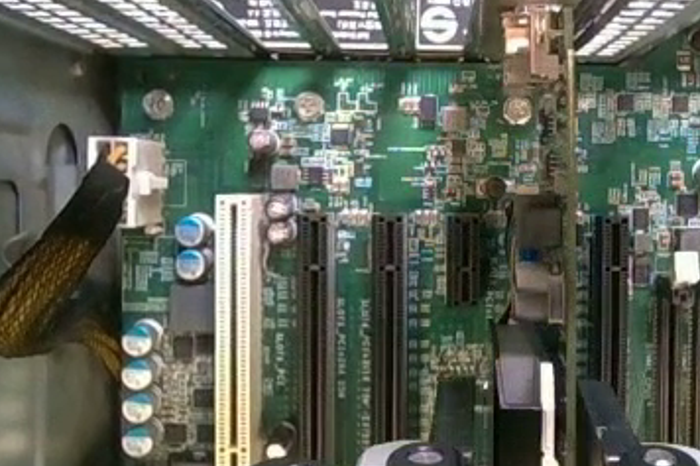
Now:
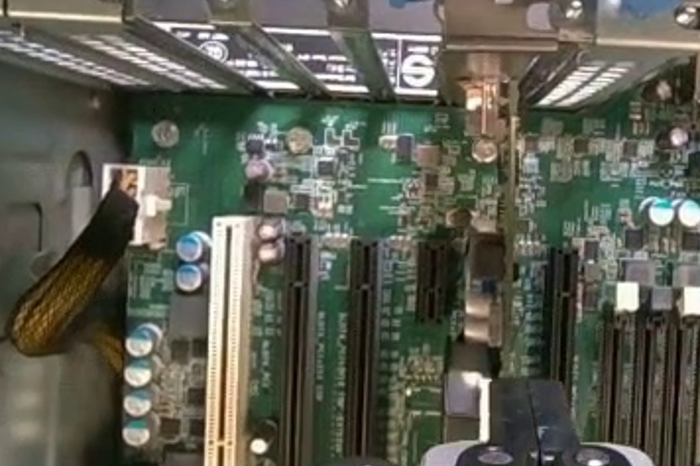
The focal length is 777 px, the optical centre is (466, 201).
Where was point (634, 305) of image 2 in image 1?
[694, 277]
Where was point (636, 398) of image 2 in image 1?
[696, 382]
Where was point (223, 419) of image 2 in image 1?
[235, 423]
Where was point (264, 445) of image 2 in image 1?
[282, 450]
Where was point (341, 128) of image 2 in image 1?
[355, 92]
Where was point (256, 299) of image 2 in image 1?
[267, 287]
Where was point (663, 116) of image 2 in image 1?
out of view
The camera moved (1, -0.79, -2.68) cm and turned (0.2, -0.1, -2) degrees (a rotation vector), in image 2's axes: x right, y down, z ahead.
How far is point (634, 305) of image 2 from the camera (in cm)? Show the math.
Same point in image 1: (694, 277)
Lens distortion: small
With the camera's turn undone = (694, 277) rotated by (-0.2, 0.1, 2) degrees = (693, 288)
Parallax in x = 693 - 634 = 59 px
Pixels from centre = 693 - 466 = 227 px
Depth = (focal length × move right - pixels from centre × move ahead) / parallax = (777 × 1 - 227 × (-2.68)) / 59 = (777 - (-608.36)) / 59 = 1385.36 / 59 = 23.5 cm
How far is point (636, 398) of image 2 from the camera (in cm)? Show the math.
Same point in image 1: (696, 382)
Lens distortion: small
With the camera's turn undone = (696, 382) rotated by (-0.2, 0.1, 2) degrees = (691, 393)
Parallax in x = 691 - 636 = 55 px
Pixels from centre = 691 - 466 = 225 px
Depth = (focal length × move right - pixels from centre × move ahead) / parallax = (777 × 1 - 225 × (-2.68)) / 55 = (777 - (-603)) / 55 = 1380 / 55 = 25.1 cm
